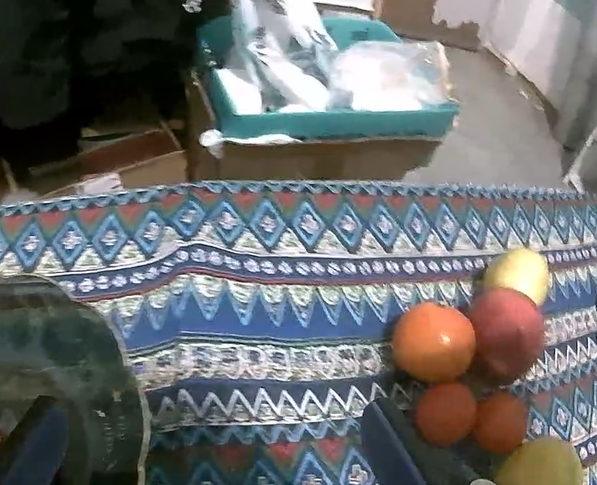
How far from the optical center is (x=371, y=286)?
0.358m

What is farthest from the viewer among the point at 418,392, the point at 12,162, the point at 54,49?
the point at 12,162

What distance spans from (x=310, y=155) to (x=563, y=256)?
1.146ft

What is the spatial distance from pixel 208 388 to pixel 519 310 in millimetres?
235

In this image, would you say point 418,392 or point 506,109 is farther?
point 506,109

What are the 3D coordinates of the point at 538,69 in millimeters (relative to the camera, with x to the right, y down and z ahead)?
(1072, -757, 1545)

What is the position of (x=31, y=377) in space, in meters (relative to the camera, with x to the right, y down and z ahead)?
(-0.187, 0.094, 0.248)

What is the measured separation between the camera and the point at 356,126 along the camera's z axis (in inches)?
21.71

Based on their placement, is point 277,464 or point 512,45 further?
point 512,45

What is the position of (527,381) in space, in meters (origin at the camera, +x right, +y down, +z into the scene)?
(0.217, 0.118, 0.340)

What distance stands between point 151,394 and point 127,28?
0.508 m

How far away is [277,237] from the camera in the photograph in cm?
35.3

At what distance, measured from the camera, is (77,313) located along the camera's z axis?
24.4 cm

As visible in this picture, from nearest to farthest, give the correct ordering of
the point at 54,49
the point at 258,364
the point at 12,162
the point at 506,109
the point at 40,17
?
the point at 258,364 → the point at 40,17 → the point at 54,49 → the point at 12,162 → the point at 506,109

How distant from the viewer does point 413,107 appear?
0.598m

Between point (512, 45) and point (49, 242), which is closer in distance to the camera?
point (49, 242)

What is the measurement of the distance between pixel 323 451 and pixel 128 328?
16.3cm

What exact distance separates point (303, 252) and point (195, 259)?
0.094 m

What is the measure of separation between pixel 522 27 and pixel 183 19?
65.10 inches

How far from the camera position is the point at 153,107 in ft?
2.619

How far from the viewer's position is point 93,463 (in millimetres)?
223

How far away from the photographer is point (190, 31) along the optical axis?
55.9 cm

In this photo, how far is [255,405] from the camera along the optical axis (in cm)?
26.0
